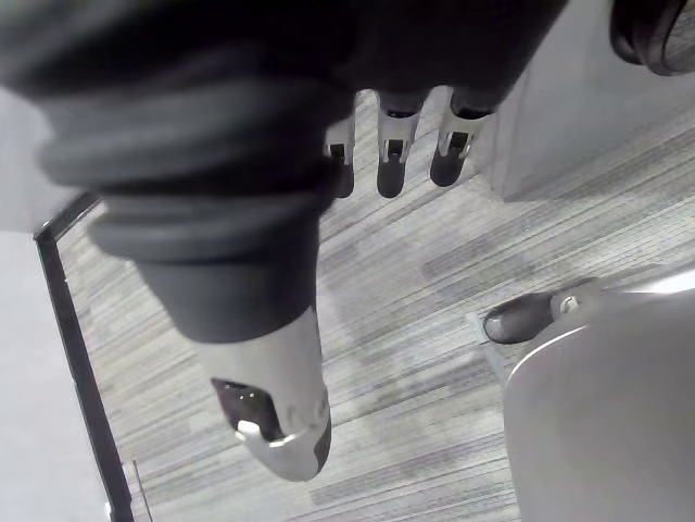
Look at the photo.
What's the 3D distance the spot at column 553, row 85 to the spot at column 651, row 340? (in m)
0.260 m
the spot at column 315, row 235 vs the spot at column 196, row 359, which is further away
the spot at column 196, row 359
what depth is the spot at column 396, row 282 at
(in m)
0.647 m
